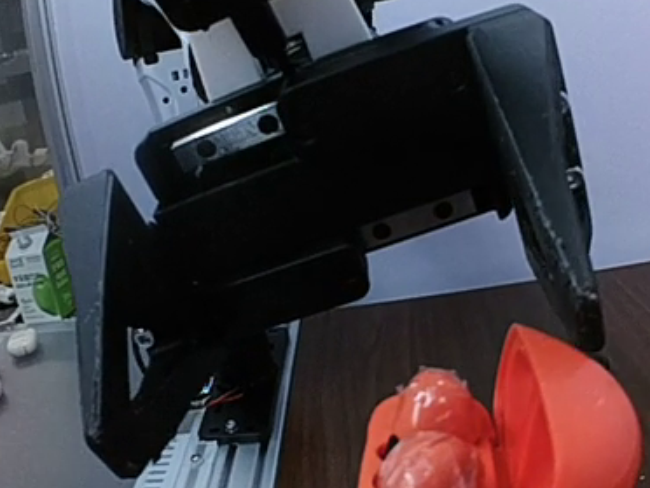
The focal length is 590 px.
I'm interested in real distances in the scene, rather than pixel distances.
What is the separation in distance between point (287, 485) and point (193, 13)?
41.8 cm

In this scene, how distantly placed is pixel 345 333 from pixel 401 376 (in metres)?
0.119

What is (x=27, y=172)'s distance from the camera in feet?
3.909

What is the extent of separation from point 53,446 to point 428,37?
1.880ft

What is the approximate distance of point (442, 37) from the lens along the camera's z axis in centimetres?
13.4

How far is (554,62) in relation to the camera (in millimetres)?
115

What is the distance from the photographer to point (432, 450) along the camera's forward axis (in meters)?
0.070

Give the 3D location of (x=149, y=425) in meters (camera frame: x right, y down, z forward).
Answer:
(-0.040, 0.040, 0.124)

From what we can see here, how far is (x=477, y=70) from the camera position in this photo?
0.122 meters

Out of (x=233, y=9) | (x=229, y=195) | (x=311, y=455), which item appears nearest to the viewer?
(x=233, y=9)

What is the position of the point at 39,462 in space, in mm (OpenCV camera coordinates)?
(-291, 216, 524)

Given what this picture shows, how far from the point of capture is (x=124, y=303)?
13.2 cm

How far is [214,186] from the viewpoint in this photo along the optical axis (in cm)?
17.0

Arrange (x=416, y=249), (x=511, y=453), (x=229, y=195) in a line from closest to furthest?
(x=511, y=453), (x=229, y=195), (x=416, y=249)

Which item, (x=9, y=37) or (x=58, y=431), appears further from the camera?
(x=9, y=37)

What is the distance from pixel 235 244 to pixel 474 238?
59.4cm

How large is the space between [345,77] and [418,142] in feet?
0.094

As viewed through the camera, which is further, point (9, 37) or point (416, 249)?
point (9, 37)

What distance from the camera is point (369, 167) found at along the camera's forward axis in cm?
16.0

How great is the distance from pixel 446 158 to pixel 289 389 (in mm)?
473

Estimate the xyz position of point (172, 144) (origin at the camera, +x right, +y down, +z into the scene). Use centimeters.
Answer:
(-4.5, -2.8, 16.8)

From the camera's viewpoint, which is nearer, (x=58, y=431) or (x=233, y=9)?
(x=233, y=9)

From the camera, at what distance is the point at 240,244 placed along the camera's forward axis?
6.79 inches
